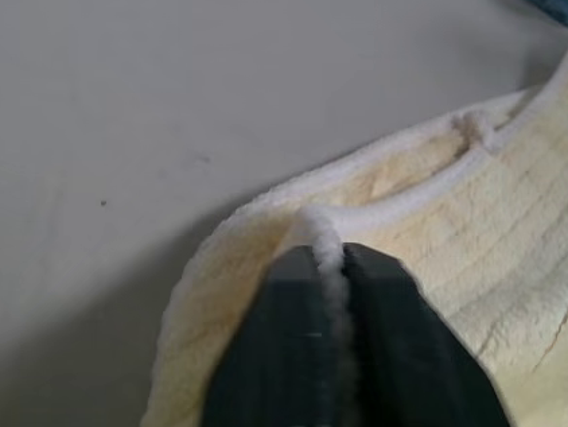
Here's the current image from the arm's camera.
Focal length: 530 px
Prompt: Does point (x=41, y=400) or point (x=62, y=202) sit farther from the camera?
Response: My answer is point (x=62, y=202).

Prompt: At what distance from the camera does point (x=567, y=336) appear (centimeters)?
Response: Looks like 15.0 centimetres.

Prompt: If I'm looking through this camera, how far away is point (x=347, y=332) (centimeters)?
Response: I'd say 7.4 centimetres.

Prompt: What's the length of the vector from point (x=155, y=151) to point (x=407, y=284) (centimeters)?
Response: I get 12.6 centimetres.

